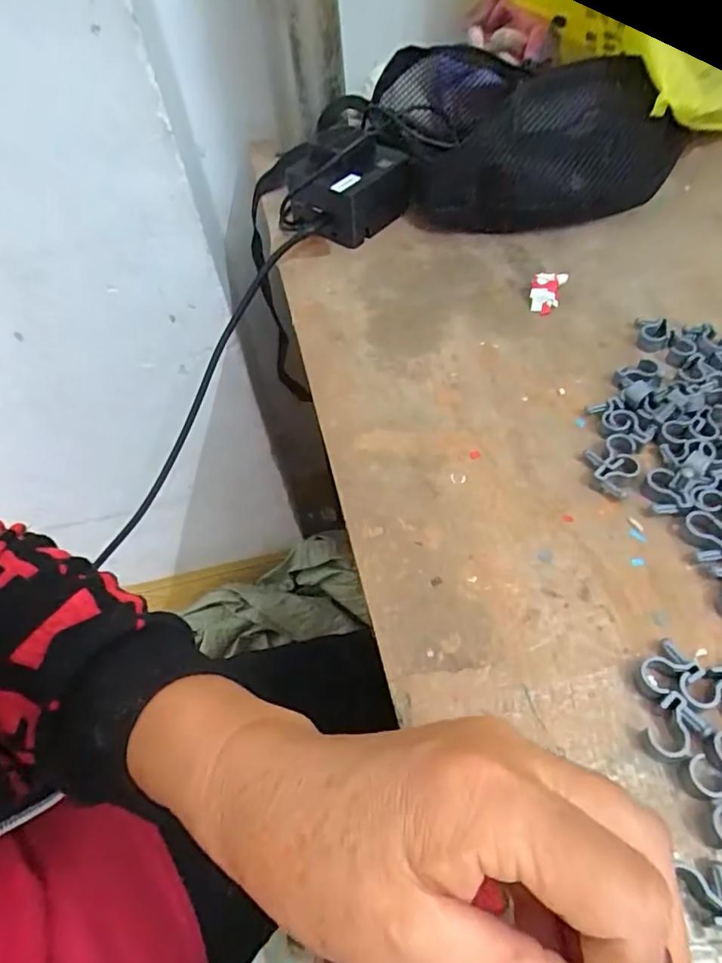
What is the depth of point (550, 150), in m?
0.41
